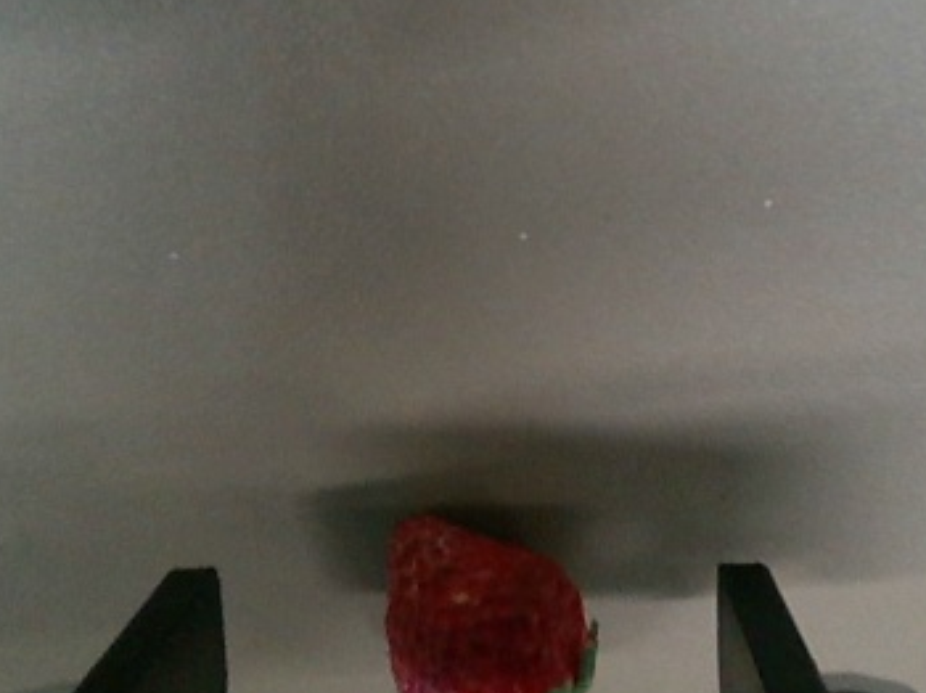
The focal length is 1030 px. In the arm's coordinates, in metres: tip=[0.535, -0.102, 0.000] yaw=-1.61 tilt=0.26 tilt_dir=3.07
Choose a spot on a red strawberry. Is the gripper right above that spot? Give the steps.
Red strawberry: at (493, 641)
Where the gripper would land: (471, 601)
Error right in the picture ≈ 0.004 m
Error up in the picture ≈ 0.005 m (measured parallel to the ground, though from here the point appears below the landing spot)
Picture right, in the arm's axes = (cos(yaw), sin(yaw)) = (cos(-1.61), sin(-1.61)) = (-0.039, -0.999)
Picture up, in the arm's axes = (-sin(yaw), cos(yaw)) = (0.999, -0.039)
Move = error right × picture right + error up × picture up = 0.004 × (-0.039, -0.999) + 0.005 × (0.999, -0.039) = (0.005, -0.004) m
Goal = tip + move = (0.535, -0.102) + (0.005, -0.004) = (0.540, -0.106) m
Distance to move = √(0.005² + (-0.004)²) = 0.006 m
Lined up (within 0.02 m)? 0.006 < 0.02, so yes
